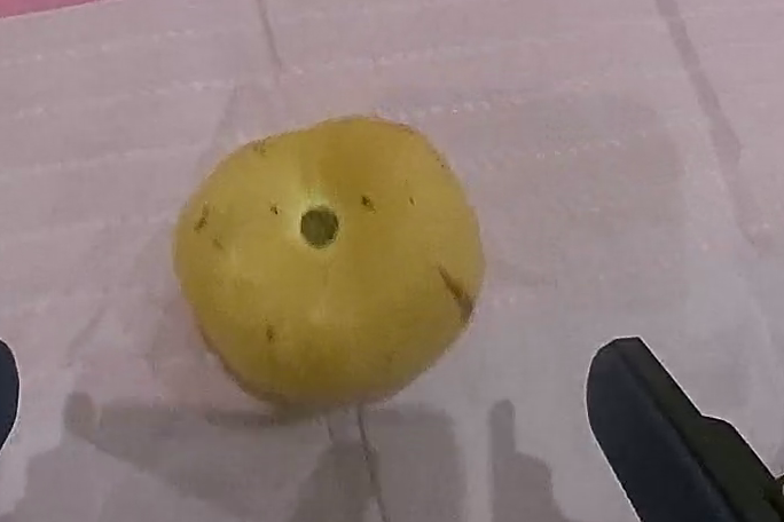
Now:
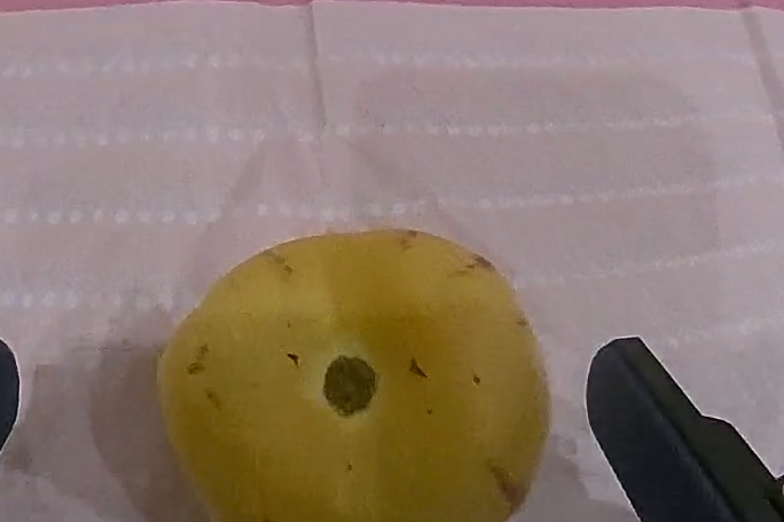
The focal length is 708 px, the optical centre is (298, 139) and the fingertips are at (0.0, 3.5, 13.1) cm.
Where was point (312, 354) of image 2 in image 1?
[289, 207]
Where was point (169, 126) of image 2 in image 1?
[159, 85]
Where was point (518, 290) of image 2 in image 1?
[452, 167]
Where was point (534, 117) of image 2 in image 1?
[453, 44]
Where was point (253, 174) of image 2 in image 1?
[231, 111]
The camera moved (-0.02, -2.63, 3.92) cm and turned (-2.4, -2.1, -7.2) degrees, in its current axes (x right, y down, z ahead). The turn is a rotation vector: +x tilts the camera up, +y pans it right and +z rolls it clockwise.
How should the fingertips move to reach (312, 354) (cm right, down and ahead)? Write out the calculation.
Match in image 1: (289, 207)
Lens distortion: small
With the camera's turn undone = (289, 207) rotated by (2.4, 2.1, 7.2) degrees = (308, 177)
Shift in y = 177 - 354 = -177 px
Pixels from centre = 177 - 139 = 38 px
Depth = (focal length × move down - pixels from centre × move ahead) / shift = (708 × (-2.63) - 38 × 3.92) / (-177) = (-1862.04 - 148.96) / (-177) = -2011 / (-177) = 11.4 cm
Right of the camera = (x - centre x) × depth / focal length = (312 - 298) × 11.4 / 708 = 0.2 cm
Down from the camera = (y - centre y) × depth / focal length = (354 - 139) × 11.4 / 708 = 3.5 cm
From the fingertips = (right, down, depth) - fingertips = (0.2, 3.5, 11.4) - (0.0, 3.5, 13.1) = (0.2, 0.0, -1.7) cm
Between the fingers? yes
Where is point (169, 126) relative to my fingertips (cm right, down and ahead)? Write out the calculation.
Match in image 1: (159, 85)
Lens distortion: small
With the camera's turn undone = (159, 85) rotated by (2.4, 2.1, 7.2) degrees = (195, 40)
Shift in y = 40 - 126 = -86 px
Pixels from centre = 40 - 139 = -99 px
Depth = (focal length × move down - pixels from centre × move ahead) / shift = (708 × (-2.63) - (-99) × 3.92) / (-86) = (-1862.04 - (-388.08)) / (-86) = -1473.96 / (-86) = 17.1 cm
Right of the camera = (x - centre x) × depth / focal length = (169 - 298) × 17.1 / 708 = -3.1 cm
Down from the camera = (y - centre y) × depth / focal length = (126 - 139) × 17.1 / 708 = -0.3 cm
From the fingertips = (right, down, depth) - fingertips = (-3.1, -0.3, 17.1) - (0.0, 3.5, 13.1) = (-3.1, -3.8, 4.0) cm
Between the fingers? no
